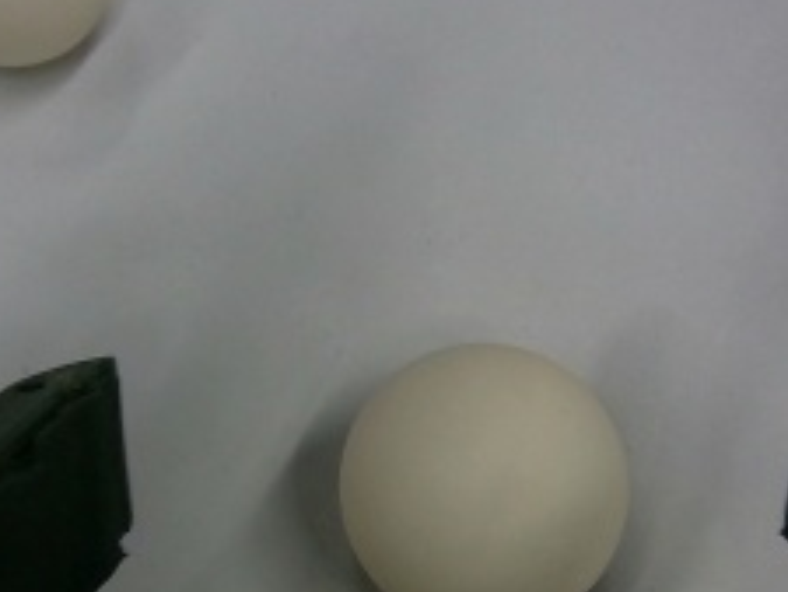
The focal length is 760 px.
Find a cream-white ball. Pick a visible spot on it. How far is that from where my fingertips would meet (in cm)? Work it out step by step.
Where the fingertips would meet: at (453, 423), depth ≈ 11.4 cm
Cream-white ball: at (485, 457), depth ≈ 9.1 cm
Ahead = object depth − fingertip depth = 9.1 − 11.4 = -2.3 cm
Right of the fingertips ≈ 0.2 cm
Down from the fingertips ≈ 0.3 cm
Total distance = √(ahead² + right² + down²) = √((-2.3)² + 0.2² + 0.3²) = 2.3 cm
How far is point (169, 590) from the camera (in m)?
0.12
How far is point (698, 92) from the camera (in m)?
0.15
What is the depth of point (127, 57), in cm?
14.8
